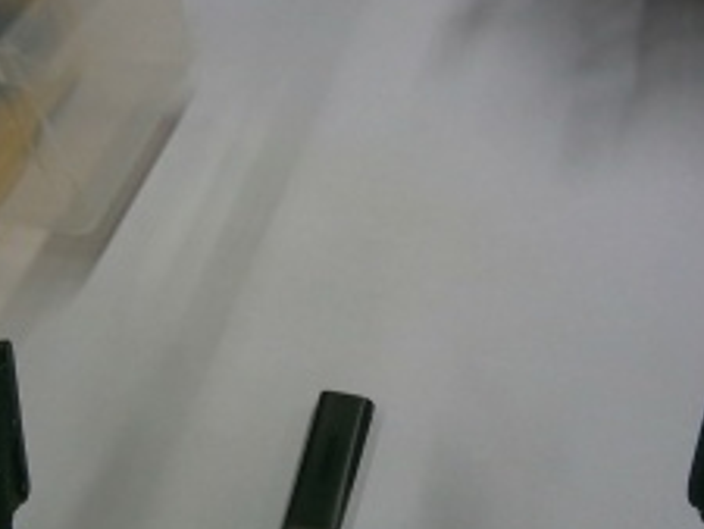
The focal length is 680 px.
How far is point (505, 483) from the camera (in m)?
0.209
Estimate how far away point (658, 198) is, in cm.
26.4
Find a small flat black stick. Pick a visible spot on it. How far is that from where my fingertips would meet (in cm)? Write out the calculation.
Where the fingertips would meet: pixel (352, 389), depth ~ 11.4 cm
Small flat black stick: pixel (320, 486), depth ~ 20.8 cm
Ahead = object depth - fingertip depth = 20.8 - 11.4 = 9.4 cm
Right of the fingertips ~ -0.2 cm
Down from the fingertips ~ 3.6 cm
Distance = sqrt(ahead**2 + right**2 + down**2) = sqrt(9.4**2 + (-0.2)**2 + 3.6**2) = 10.1 cm
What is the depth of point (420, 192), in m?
0.281
